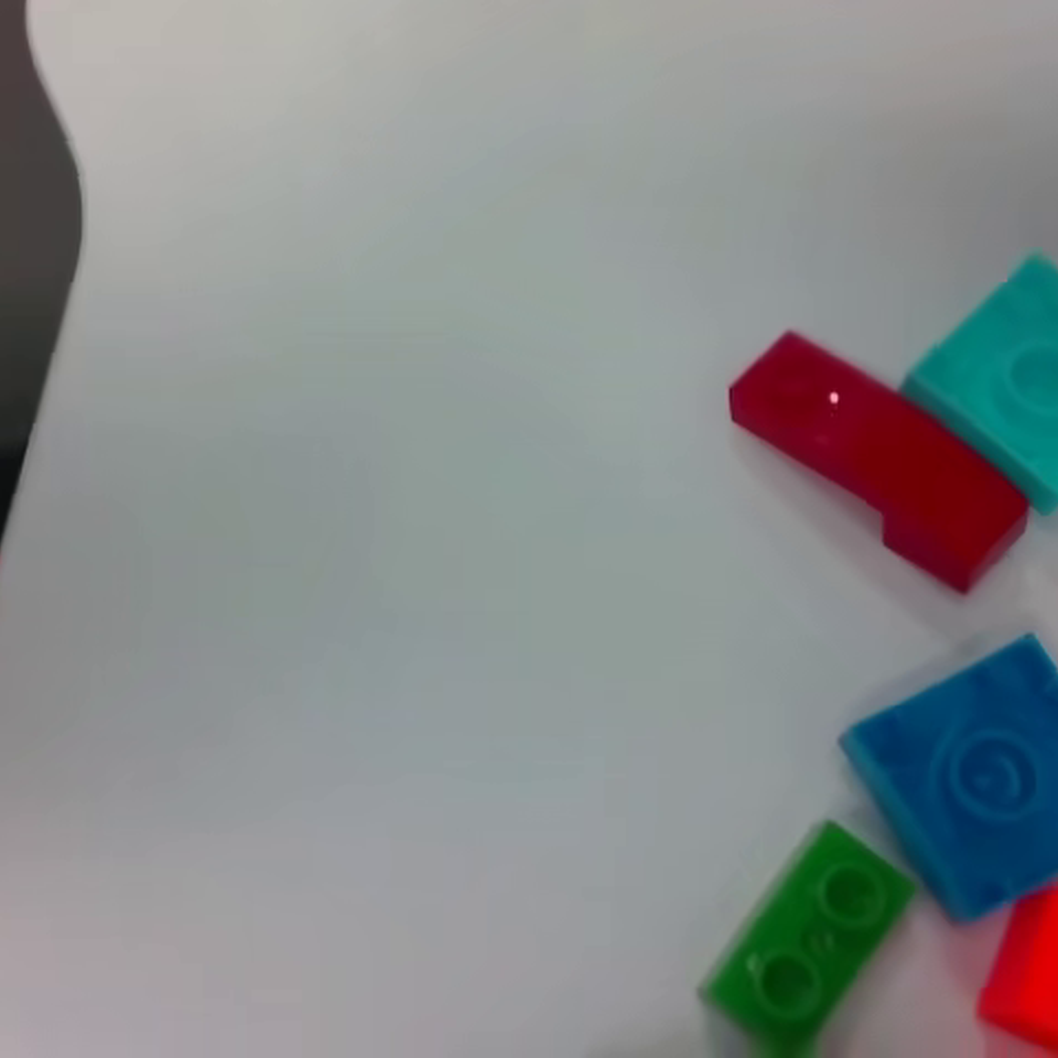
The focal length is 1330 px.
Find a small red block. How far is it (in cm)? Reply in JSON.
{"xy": [955, 516], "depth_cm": 20.9}
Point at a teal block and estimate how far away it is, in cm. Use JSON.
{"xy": [1039, 380], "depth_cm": 21.7}
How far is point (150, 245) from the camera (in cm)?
24.3
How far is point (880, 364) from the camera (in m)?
0.228
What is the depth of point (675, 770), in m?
0.207
